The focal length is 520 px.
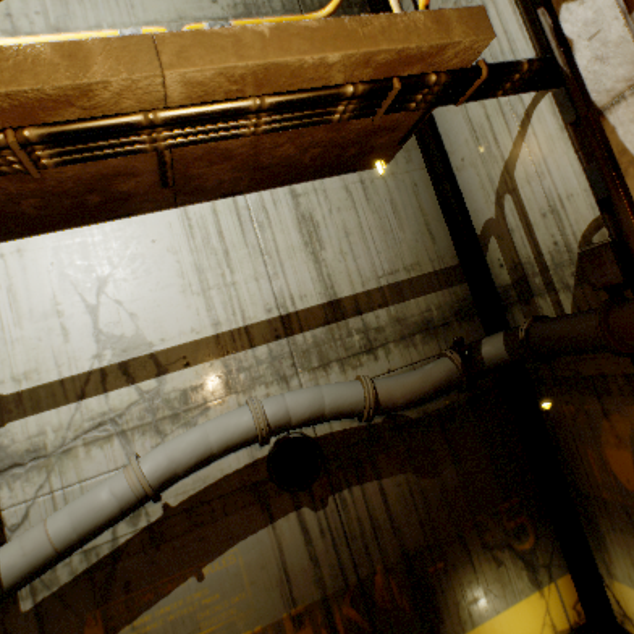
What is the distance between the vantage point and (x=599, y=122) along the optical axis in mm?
2808

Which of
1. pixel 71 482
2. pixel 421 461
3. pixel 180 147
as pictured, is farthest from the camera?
pixel 421 461

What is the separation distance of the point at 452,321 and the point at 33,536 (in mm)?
6515

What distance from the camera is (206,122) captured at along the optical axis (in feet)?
9.70

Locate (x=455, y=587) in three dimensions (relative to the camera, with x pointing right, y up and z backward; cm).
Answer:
(218, -413, -837)

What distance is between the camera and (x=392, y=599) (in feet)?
26.7

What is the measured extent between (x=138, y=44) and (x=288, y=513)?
6924 millimetres

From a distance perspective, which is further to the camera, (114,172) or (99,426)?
(99,426)

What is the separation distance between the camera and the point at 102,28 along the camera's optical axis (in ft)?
27.3

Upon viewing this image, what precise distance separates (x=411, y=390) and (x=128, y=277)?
4468 mm

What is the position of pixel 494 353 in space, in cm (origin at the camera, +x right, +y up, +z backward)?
(262, -50, -751)

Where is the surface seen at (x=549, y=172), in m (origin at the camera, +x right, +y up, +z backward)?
(3.20, 2.00, -6.69)

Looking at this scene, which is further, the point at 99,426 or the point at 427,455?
the point at 427,455

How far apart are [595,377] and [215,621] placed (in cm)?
617

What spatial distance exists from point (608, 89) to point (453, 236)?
21.3ft

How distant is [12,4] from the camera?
8.06 m

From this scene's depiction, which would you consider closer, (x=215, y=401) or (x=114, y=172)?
(x=114, y=172)

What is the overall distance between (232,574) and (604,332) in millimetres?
5888

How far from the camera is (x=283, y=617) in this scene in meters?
7.80

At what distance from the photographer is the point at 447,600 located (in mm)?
8321

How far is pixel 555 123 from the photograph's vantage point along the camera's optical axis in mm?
6315

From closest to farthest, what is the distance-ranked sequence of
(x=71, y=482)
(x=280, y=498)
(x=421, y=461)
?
1. (x=71, y=482)
2. (x=280, y=498)
3. (x=421, y=461)

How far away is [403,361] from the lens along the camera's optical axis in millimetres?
8675
